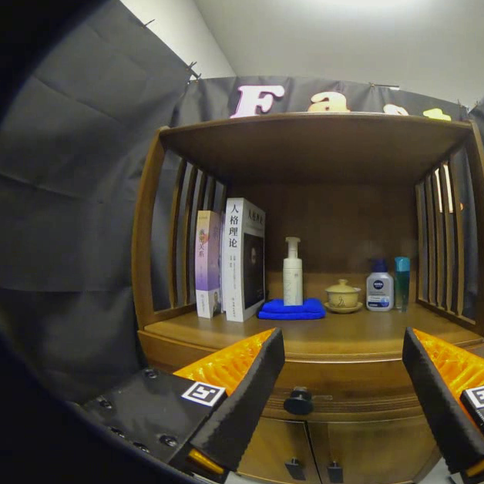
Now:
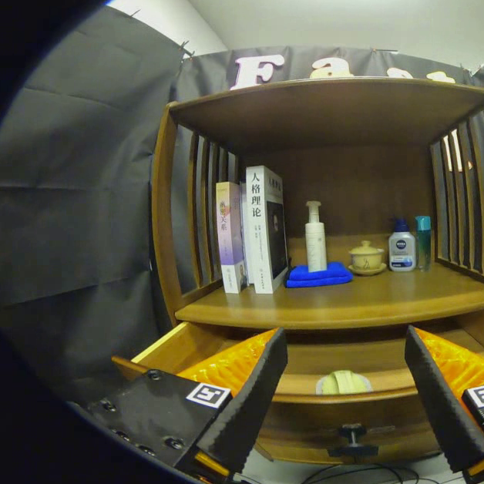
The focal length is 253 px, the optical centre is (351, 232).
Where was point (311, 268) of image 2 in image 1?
[286, 302]
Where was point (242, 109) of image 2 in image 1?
[233, 139]
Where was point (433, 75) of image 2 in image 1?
[429, 113]
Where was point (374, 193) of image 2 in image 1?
[356, 231]
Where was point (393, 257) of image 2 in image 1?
[370, 297]
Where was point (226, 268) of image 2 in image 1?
[201, 293]
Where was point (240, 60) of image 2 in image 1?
[243, 88]
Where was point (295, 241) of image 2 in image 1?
[274, 275]
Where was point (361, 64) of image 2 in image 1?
[358, 99]
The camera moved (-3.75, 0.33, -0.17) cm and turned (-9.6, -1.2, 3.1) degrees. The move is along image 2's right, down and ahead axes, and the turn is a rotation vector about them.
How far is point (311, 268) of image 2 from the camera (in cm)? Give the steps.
Same point in image 1: (286, 302)
Lens distortion: too large to triangulate
Depth by eye ≈ 54.9 cm
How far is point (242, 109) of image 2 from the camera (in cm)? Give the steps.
Same point in image 1: (233, 139)
Lens distortion: too large to triangulate
Depth by eye ≈ 35.9 cm
